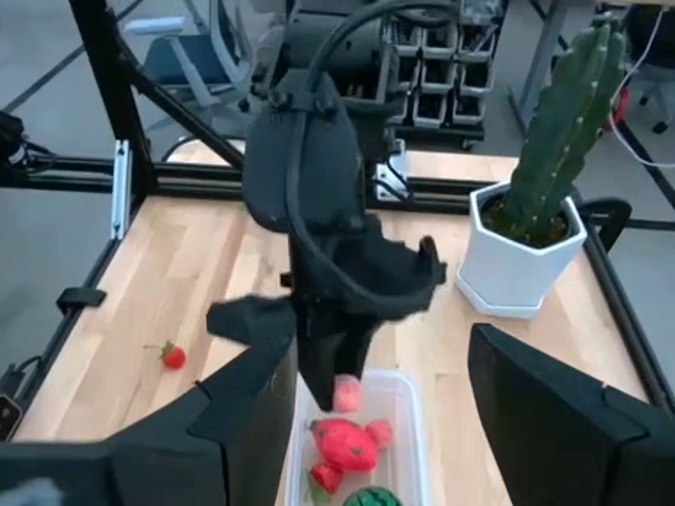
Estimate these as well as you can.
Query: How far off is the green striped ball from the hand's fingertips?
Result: 0.361 m
